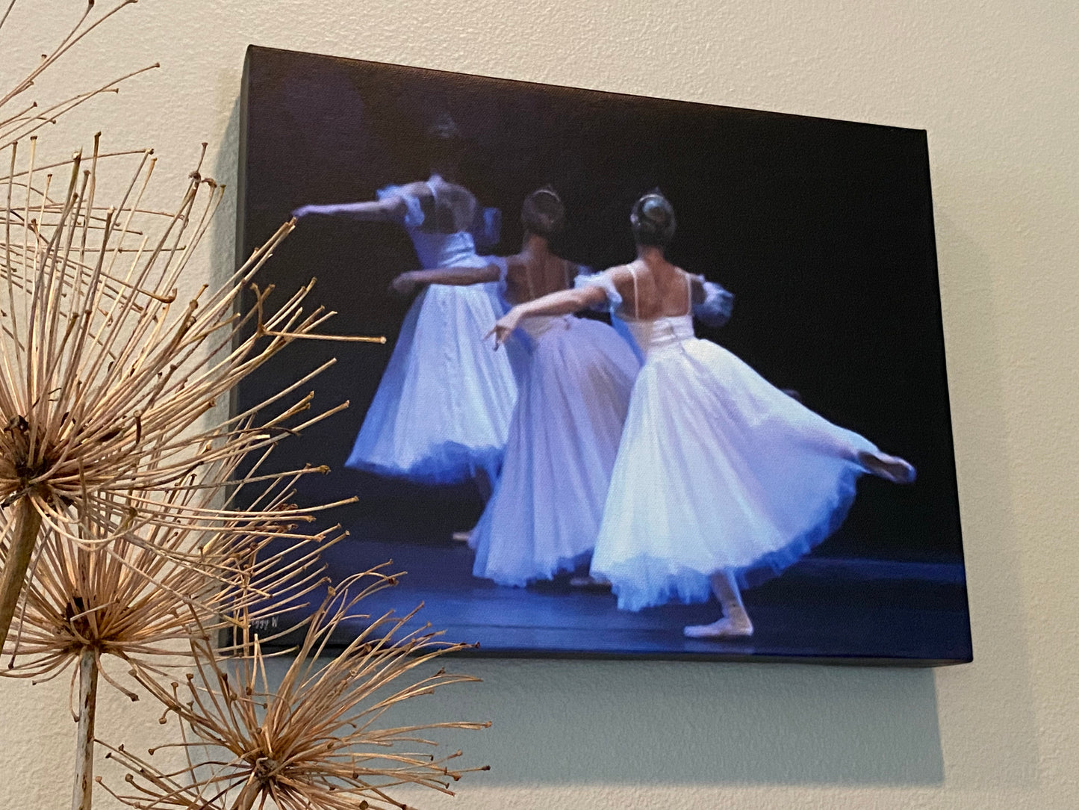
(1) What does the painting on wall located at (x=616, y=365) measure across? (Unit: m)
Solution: 0.435 meters
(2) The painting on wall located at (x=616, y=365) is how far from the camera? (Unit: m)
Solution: 0.969 meters
